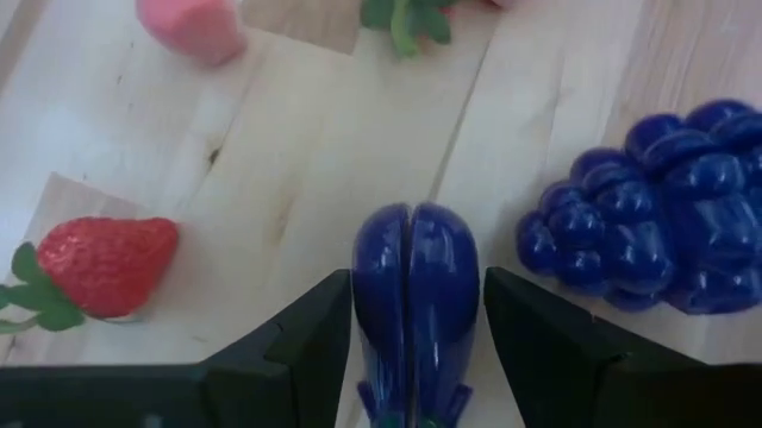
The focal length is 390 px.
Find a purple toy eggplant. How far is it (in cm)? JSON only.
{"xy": [414, 296], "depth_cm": 9.3}
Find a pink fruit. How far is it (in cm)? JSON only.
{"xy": [191, 27], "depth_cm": 11.8}
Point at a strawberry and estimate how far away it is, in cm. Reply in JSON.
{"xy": [102, 264], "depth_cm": 10.7}
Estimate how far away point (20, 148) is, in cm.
14.2
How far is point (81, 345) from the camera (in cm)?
13.1
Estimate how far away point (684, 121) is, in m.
0.089
